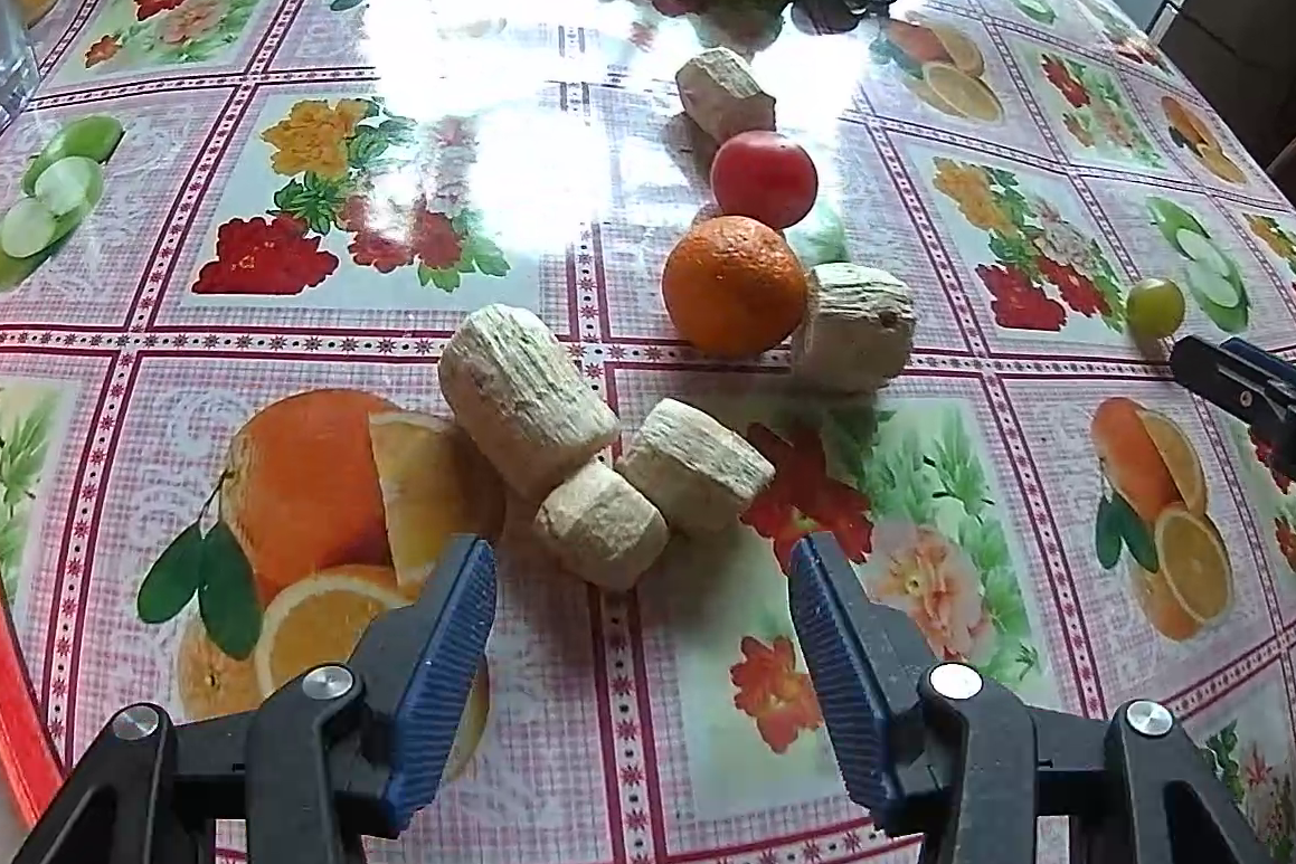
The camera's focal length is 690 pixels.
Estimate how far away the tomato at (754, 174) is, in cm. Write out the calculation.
Physical size ~ 3.3 cm
Endpoints: (713, 162), (818, 194)
Size in the image = sqrt((818 - 713)**2 + (194 - 162)**2) = 110 px
Depth = focal length * physical size / size in the image = 690 * 3.3 / 110 = 20.7 cm
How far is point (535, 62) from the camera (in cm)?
24.0
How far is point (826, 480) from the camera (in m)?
0.165
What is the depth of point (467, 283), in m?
0.178
